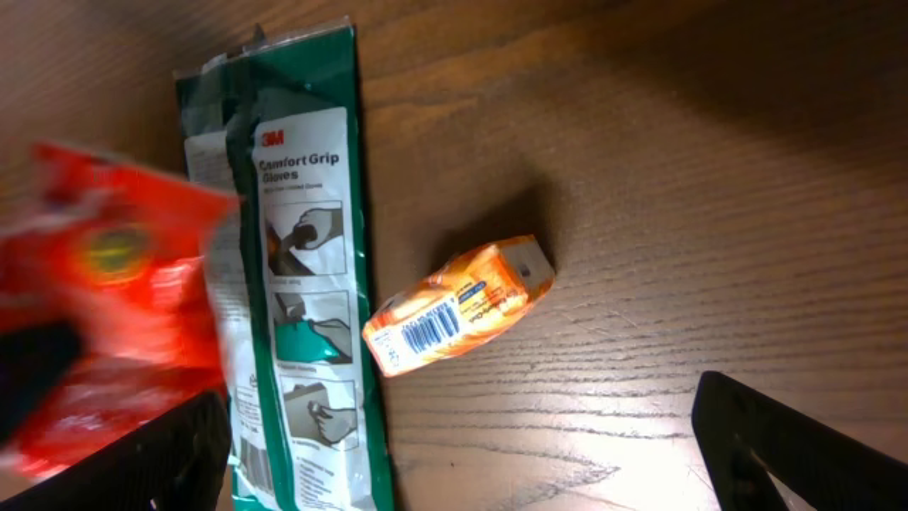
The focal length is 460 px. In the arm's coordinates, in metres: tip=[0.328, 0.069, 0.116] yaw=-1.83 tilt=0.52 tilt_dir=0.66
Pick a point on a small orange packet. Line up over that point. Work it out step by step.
Small orange packet: pixel (464, 304)
Spot straight below the gripper: (566, 299)
Gap right in the picture ≈ -0.027 m
Gap up in the picture ≈ 0.006 m
Picture right, in the arm's axes = (cos(yaw), sin(yaw)) = (cos(-1.83), sin(-1.83)) = (-0.256, -0.967)
Picture up, in the arm's axes = (-sin(yaw), cos(yaw)) = (0.967, -0.256)
Move = gap right × picture right + gap up × picture up = -0.027 × (-0.256, -0.967) + 0.006 × (0.967, -0.256) = (0.013, 0.025) m
New position = tip + move = (0.328, 0.069) + (0.013, 0.025) = (0.341, 0.094) m
Length of the move = √(0.013² + 0.025²) = 0.028 m
Already lined up (within 0.02 m)? 0.028 ≥ 0.02, so no
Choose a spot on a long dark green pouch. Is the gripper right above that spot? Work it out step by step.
Long dark green pouch: pixel (270, 97)
Spot straight below the gripper: (566, 299)
Gap right in the picture ≈ -0.162 m
Gap up in the picture ≈ 0.100 m
Picture right, in the arm's axes = (cos(yaw), sin(yaw)) = (cos(-1.83), sin(-1.83)) = (-0.256, -0.967)
Picture up, in the arm's axes = (-sin(yaw), cos(yaw)) = (0.967, -0.256)
Move = gap right × picture right + gap up × picture up = -0.162 × (-0.256, -0.967) + 0.100 × (0.967, -0.256) = (0.138, 0.131) m
New position = tip + move = (0.328, 0.069) + (0.138, 0.131) = (0.466, 0.200) m
Length of the move = √(0.138² + 0.131²) = 0.190 m
Lined up (within 0.02 m)? 0.190 ≥ 0.02, so no
